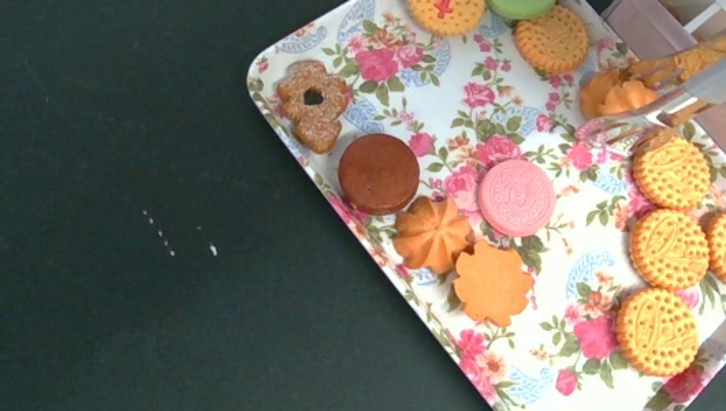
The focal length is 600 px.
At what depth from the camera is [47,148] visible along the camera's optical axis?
33.2cm

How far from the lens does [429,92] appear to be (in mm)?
354

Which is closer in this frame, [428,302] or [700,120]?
[428,302]

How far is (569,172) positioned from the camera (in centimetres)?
34.7

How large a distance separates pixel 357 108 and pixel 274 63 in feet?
0.176

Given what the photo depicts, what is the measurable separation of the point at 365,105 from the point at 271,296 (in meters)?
0.120

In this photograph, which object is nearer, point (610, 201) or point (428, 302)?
point (428, 302)

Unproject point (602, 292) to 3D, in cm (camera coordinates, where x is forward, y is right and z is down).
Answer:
(32.9, 13.7, 5.0)

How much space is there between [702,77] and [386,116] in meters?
0.176

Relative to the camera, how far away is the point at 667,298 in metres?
0.320

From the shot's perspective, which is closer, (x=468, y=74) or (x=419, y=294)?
(x=419, y=294)

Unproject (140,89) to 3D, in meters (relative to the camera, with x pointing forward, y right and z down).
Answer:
(0.345, -0.124, -0.066)

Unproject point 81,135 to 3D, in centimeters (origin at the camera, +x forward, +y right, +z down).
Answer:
(33.5, -15.0, -3.8)

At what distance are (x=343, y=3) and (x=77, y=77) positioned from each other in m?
0.154

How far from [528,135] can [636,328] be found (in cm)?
12.6

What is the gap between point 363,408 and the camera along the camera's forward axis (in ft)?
1.008

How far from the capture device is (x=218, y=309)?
316mm

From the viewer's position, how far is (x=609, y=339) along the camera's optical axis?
1.059 ft

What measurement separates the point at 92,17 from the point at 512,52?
251 millimetres

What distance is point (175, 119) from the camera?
341mm

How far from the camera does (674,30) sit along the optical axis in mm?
325
